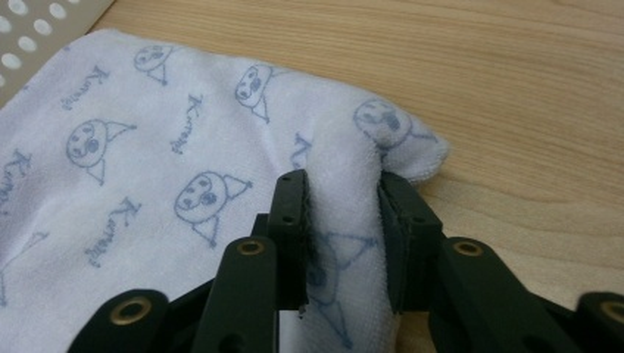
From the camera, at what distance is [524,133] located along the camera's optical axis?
11.4 centimetres

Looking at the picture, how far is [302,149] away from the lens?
0.325 ft

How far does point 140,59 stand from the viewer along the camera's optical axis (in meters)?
0.146

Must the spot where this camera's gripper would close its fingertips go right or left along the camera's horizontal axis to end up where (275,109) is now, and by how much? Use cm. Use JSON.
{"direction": "left", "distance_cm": 2.1}

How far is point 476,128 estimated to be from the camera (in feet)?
0.392

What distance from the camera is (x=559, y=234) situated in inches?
3.85

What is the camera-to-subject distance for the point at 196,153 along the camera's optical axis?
0.386ft

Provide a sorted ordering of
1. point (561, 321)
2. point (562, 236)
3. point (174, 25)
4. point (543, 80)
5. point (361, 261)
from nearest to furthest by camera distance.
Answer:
point (561, 321), point (361, 261), point (562, 236), point (543, 80), point (174, 25)

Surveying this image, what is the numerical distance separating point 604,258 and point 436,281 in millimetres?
63

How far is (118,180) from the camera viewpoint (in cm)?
11.6

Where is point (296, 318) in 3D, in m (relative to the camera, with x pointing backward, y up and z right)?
(-0.081, -0.036, -0.004)

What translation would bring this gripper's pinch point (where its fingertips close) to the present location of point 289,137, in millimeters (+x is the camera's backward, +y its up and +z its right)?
(9, 19, -16)

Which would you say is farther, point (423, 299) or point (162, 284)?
point (162, 284)

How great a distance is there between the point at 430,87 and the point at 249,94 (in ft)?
0.243

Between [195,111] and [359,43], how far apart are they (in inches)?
3.32

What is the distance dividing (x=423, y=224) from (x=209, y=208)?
71 mm

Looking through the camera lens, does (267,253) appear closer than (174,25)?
Yes

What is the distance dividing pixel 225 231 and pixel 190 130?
4.4 centimetres

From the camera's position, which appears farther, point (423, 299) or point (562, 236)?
point (562, 236)

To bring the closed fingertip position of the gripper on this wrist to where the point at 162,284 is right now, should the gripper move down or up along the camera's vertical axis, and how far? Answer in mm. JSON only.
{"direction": "down", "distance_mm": 27}

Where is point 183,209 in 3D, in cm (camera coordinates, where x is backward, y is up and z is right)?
(-11.0, -1.2, -4.4)

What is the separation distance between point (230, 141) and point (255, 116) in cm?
1.3

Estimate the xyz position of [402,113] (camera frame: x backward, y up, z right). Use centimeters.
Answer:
(-8.9, 1.7, 2.5)

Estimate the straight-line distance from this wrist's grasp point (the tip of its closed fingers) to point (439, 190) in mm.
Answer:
37

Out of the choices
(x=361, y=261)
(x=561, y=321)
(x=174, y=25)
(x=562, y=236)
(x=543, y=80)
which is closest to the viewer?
(x=561, y=321)

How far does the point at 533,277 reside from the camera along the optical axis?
95 millimetres

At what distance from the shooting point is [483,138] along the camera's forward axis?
0.117 metres
